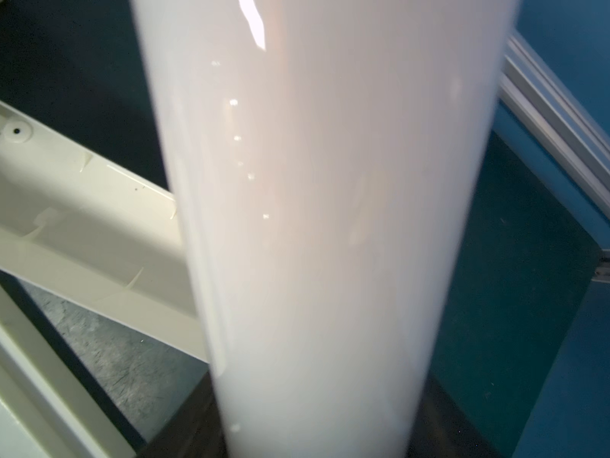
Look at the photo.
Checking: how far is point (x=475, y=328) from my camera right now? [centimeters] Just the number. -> 30.4
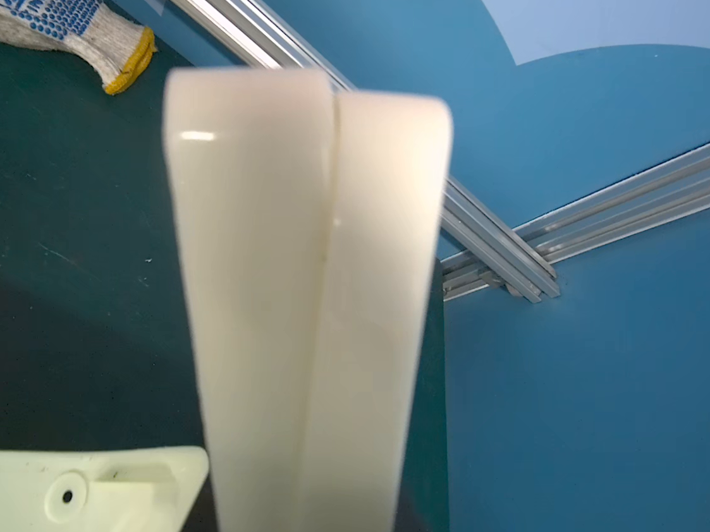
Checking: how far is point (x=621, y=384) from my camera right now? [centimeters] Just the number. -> 39.1
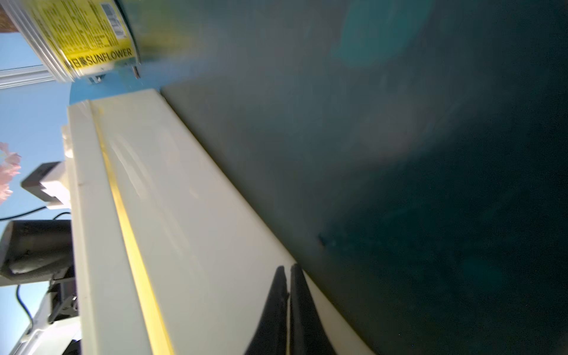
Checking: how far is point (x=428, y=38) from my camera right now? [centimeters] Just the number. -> 3.9
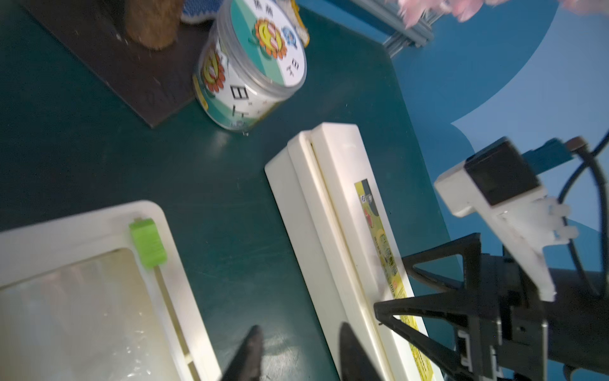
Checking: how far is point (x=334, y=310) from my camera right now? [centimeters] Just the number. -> 23.1
